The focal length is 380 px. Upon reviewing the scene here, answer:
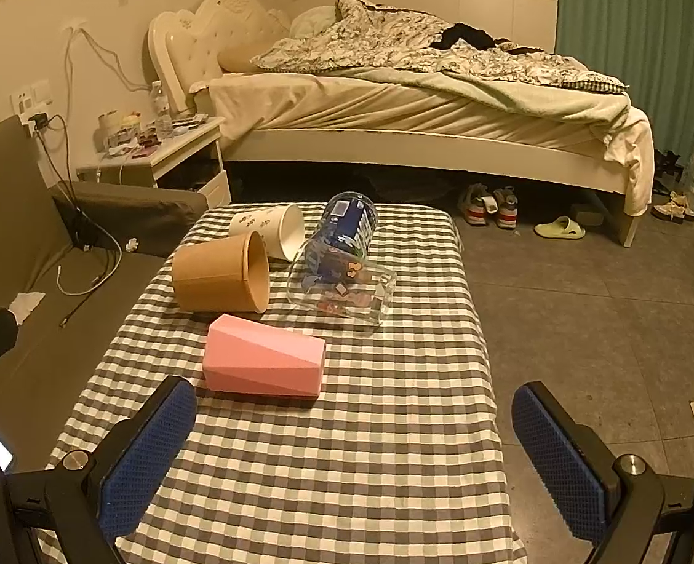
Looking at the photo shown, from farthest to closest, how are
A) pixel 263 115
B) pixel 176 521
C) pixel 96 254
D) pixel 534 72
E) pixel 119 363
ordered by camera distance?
1. pixel 263 115
2. pixel 534 72
3. pixel 96 254
4. pixel 119 363
5. pixel 176 521

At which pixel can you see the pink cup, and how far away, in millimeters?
(264, 363), 291 millimeters

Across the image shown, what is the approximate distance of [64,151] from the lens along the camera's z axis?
38.38 inches

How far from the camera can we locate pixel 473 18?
2.11 m

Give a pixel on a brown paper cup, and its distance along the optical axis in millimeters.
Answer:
[221, 280], 356 millimeters

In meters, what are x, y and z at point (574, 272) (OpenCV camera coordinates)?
(0.851, -0.029, 1.237)

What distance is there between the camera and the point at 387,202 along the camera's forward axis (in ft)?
5.56

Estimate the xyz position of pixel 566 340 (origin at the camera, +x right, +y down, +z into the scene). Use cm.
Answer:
(65.3, 17.9, 99.0)

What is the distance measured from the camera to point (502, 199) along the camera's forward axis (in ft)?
4.84

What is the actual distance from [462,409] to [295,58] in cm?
154.3

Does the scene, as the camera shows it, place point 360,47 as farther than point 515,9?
No

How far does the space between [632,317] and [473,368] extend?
111.4cm

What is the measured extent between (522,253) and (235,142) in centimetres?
124.7

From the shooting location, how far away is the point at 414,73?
1.25m

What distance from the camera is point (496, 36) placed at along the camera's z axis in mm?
2153

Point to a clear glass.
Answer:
(344, 293)

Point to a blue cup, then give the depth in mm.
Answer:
(347, 228), 419 mm

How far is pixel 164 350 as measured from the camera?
0.36 meters

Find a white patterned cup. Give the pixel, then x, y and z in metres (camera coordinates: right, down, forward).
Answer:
(271, 228), at (-0.090, -0.063, 0.440)

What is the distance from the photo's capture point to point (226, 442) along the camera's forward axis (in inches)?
11.18

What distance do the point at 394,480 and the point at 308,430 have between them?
8.2 centimetres

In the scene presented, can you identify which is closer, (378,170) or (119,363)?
(119,363)
